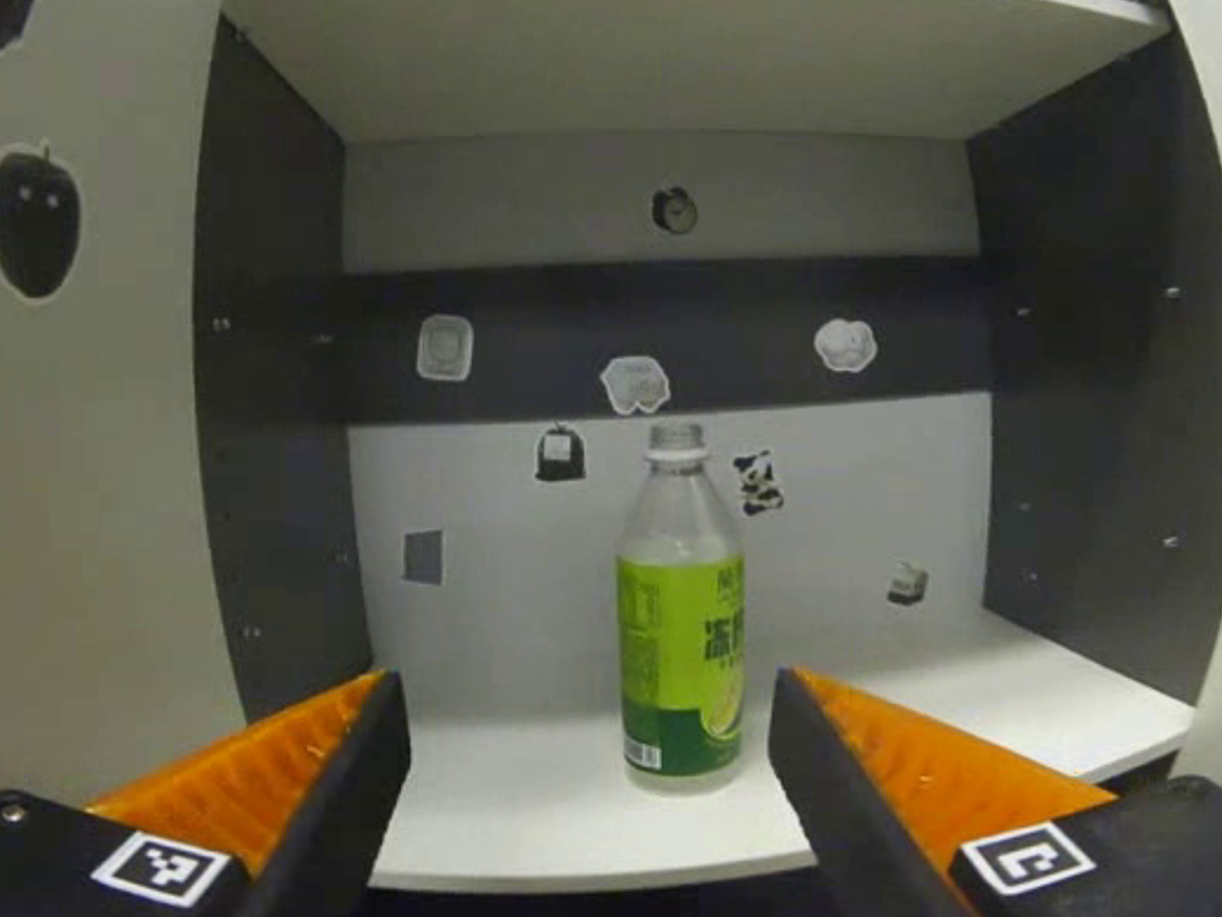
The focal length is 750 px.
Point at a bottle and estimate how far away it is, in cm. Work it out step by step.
Location: (686, 549)
Opposite edges: (617, 604), (742, 602)
Span in the image = sqrt((742 - 617)**2 + (604 - 602)**2) = 125 px
Physical span ~ 5.6 cm
Depth = focal length * physical span / span in the image = 750 * 5.6 / 125 = 33.6 cm
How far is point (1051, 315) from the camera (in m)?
0.444
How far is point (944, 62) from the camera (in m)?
0.383
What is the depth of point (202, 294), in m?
0.276
